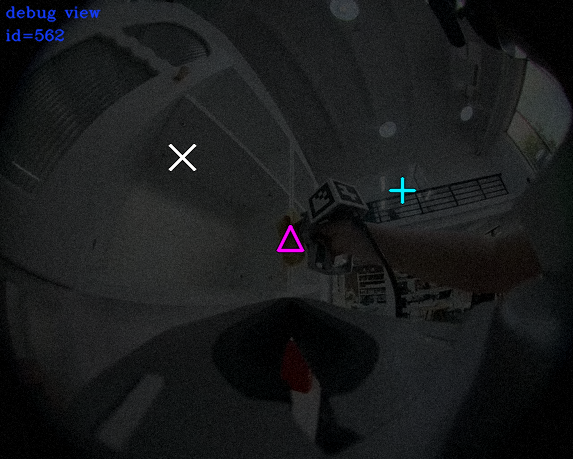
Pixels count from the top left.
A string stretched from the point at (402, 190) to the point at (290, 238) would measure 524.8 centimeters.
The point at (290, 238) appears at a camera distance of 35.3 centimeters.
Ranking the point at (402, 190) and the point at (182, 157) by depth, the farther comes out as the point at (402, 190).
